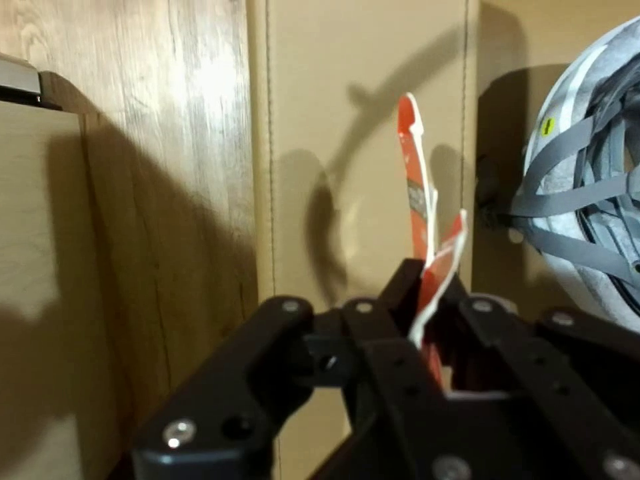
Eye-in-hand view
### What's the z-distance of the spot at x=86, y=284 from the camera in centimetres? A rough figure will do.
around 91 cm

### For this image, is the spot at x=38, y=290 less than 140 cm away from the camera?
yes

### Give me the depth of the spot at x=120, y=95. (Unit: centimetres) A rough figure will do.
around 90 cm

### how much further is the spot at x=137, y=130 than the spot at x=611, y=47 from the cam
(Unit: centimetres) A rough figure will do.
around 58 cm

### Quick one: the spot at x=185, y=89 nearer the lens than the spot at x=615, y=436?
no

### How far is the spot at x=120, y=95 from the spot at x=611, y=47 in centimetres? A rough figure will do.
around 81 cm

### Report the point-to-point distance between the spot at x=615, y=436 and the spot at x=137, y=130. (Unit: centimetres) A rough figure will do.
around 95 cm

